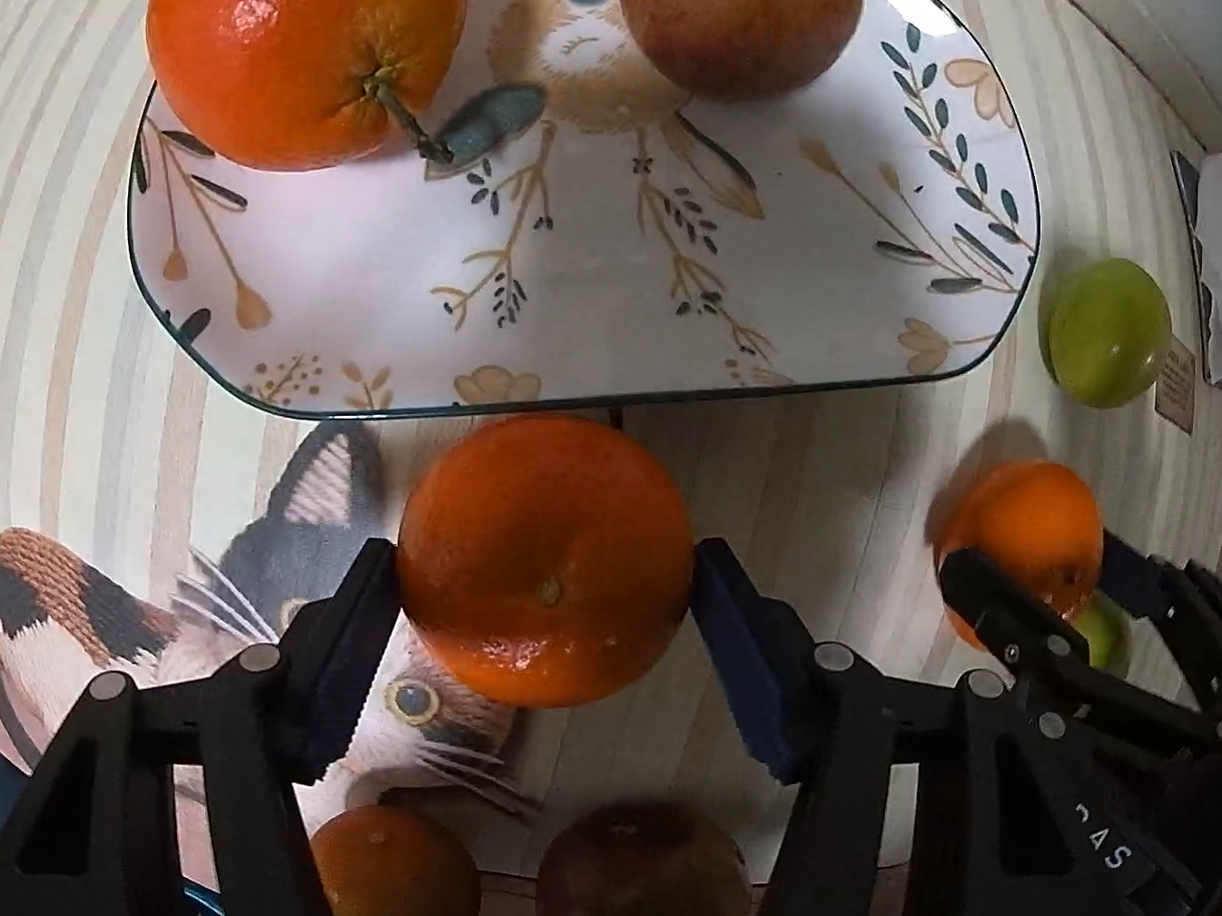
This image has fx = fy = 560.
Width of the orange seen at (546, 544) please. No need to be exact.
0.06 m.
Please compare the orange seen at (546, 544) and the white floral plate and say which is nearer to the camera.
The orange.
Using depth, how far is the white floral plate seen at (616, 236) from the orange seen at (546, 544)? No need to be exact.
0.08 m.
